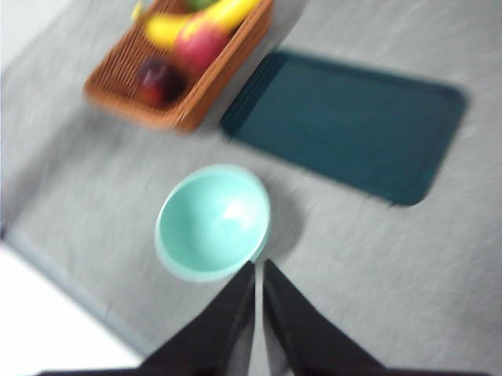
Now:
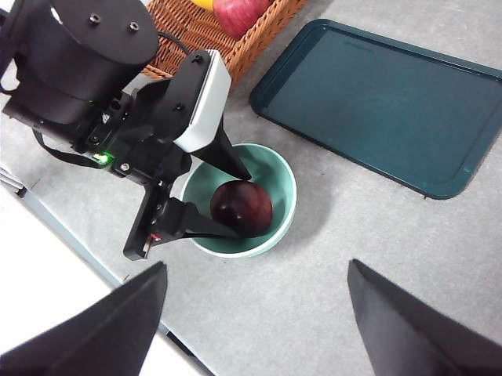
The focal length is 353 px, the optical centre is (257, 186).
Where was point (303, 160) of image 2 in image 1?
[275, 179]
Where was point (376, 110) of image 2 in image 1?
[339, 127]
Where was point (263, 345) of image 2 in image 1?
hidden
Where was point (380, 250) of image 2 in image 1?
[355, 259]
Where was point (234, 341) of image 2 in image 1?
hidden
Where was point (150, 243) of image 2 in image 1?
moved
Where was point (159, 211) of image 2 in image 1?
moved
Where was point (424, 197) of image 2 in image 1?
[392, 205]
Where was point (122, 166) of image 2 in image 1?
moved
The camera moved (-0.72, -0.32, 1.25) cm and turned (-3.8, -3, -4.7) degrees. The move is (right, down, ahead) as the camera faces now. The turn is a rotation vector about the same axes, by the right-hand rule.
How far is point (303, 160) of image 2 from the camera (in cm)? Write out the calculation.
In image 1: (275, 179)
Lens distortion: small
Without the rotation = (275, 179) rotated by (3.8, 3, 4.7) degrees = (295, 158)
Parallax in x = 295 − 303 = -8 px, too small to triangulate
Depth by eye ≈ 40.2 cm
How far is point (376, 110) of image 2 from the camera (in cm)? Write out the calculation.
In image 1: (339, 127)
Lens distortion: small
Without the rotation = (339, 127) rotated by (3.8, 3, 4.7) degrees = (366, 110)
Parallax in x = 366 − 376 = -10 px
Pixels from centre = 366 − 257 = 109 px
Depth = (focal length × move right − pixels from centre × move ahead) / parallax = (353 × (-0.72) − 109 × 1.25) / (-10) = (-254.16 − 136.25) / (-10) = -390.41 / (-10) = 39.0 cm
